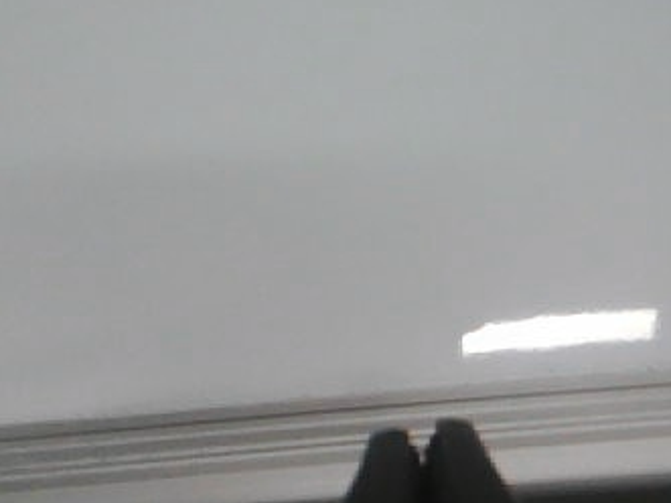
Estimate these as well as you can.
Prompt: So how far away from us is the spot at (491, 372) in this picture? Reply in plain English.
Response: The spot at (491, 372) sits about 190 millimetres away.

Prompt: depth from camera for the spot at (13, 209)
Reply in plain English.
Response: It's about 198 millimetres away.

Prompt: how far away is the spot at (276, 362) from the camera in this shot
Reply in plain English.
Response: Somewhere near 194 millimetres.

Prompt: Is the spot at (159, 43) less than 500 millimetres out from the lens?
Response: Yes.

